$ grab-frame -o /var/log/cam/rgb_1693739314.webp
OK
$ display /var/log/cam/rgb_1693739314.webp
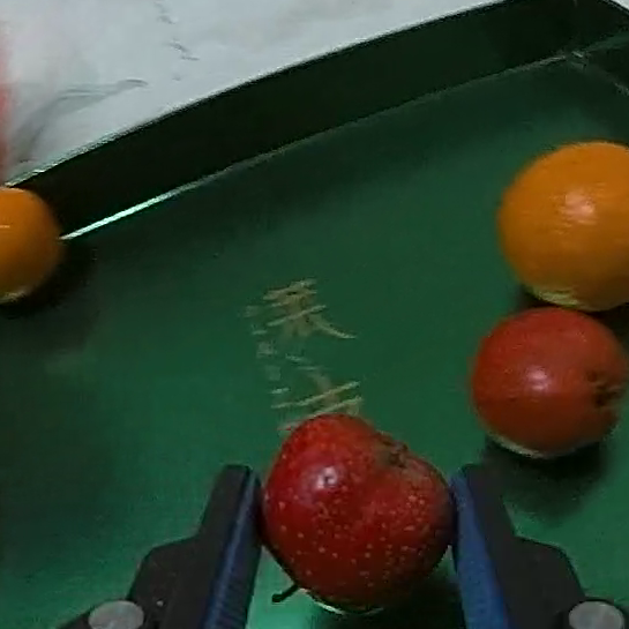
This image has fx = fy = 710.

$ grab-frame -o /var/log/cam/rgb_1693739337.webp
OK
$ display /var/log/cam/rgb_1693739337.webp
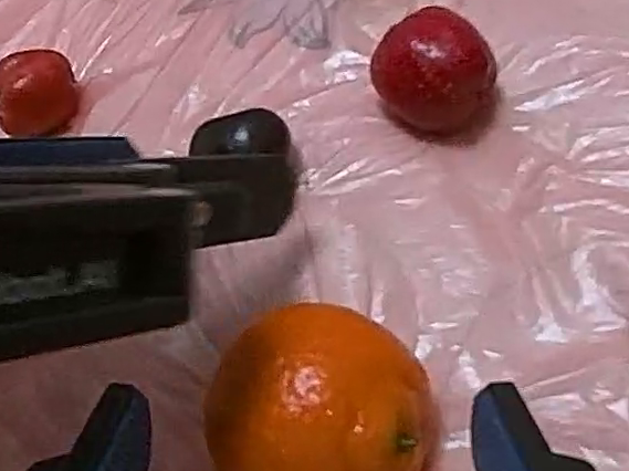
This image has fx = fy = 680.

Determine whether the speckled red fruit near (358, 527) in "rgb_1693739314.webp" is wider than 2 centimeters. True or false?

true

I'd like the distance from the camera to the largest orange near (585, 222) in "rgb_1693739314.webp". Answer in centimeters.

15.6

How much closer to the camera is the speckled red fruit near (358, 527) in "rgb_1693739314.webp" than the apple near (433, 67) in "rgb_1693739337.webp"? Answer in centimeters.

7.2

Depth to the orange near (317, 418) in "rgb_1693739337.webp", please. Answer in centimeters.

11.2

